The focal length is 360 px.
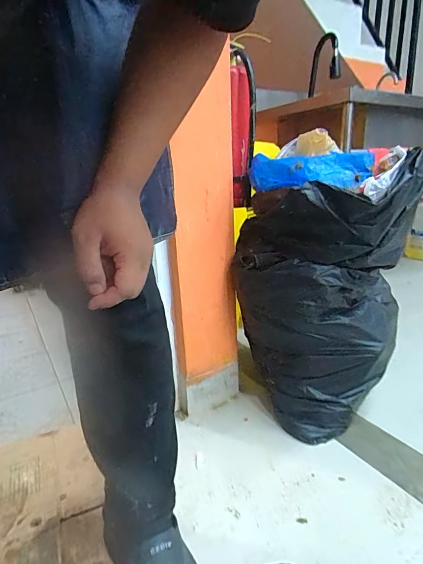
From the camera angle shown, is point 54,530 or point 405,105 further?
point 405,105

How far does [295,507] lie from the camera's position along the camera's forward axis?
0.65 metres

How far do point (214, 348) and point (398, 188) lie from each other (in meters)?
0.53

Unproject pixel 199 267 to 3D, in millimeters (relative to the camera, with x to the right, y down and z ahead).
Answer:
(-26, -33, 818)

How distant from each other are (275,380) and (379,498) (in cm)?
30.5

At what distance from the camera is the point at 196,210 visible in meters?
0.80

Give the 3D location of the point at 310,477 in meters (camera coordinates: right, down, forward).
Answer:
(0.195, 0.385, 0.707)

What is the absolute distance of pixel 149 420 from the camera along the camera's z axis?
0.49 m

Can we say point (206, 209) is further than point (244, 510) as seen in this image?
Yes

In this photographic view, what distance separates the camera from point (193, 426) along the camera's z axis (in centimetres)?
85.8

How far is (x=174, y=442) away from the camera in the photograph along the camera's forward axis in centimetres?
54.5

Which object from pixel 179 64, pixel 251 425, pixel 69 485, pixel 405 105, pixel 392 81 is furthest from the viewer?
pixel 392 81

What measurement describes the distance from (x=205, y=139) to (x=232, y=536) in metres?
0.75

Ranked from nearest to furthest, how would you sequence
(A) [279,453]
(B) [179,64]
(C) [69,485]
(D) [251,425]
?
(B) [179,64]
(C) [69,485]
(A) [279,453]
(D) [251,425]

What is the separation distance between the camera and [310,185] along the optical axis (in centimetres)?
64.5

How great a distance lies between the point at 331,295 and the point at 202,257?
29.1 cm

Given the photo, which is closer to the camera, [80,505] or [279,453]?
[80,505]

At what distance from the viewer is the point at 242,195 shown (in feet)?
3.07

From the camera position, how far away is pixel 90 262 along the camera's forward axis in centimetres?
36.4

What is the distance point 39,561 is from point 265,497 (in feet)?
1.27

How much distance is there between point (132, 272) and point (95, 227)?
57 millimetres

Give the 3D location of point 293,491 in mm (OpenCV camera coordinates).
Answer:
(156, 396, 677)

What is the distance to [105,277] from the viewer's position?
376 millimetres
